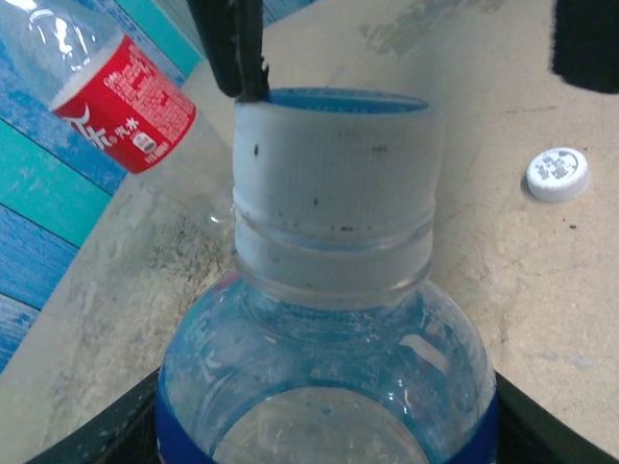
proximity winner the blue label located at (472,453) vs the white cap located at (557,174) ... The blue label
